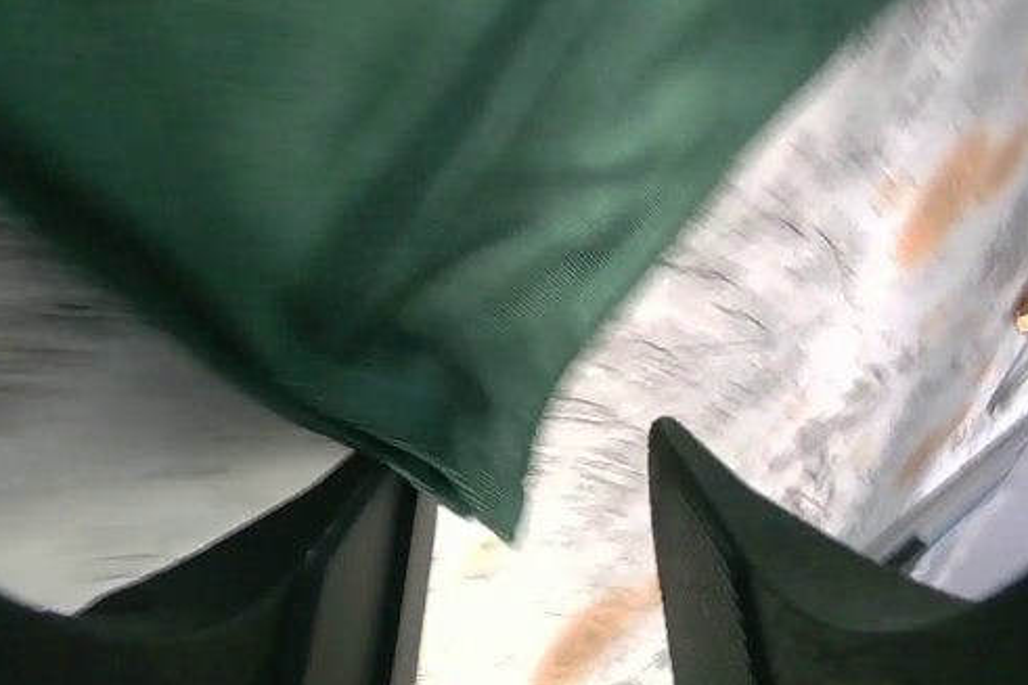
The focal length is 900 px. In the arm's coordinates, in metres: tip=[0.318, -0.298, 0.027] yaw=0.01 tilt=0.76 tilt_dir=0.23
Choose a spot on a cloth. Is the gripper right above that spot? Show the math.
Cloth: pixel (363, 55)
Where the gripper would land: (500, 395)
Gap right in the image ≈ -0.017 m
Gap up in the image ≈ 0.066 m
Image right, in the arm's axes = (cos(yaw), sin(yaw)) = (cos(0.01), sin(0.01)) = (1.000, 0.010)
Image up, in the arm's axes = (-sin(yaw), cos(yaw)) = (-0.010, 1.000)
Move = gap right * image right + gap up * image up = -0.017 * (1.000, 0.010) + 0.066 * (-0.010, 1.000) = (-0.018, 0.066) m
Goal = tip + move = (0.318, -0.298) + (-0.018, 0.066) = (0.300, -0.232) m
Distance to move = sqrt((-0.018)^2 + 0.066^2) = 0.068 m
Lined up (within 0.02 m)? 0.068 >= 0.02, so no
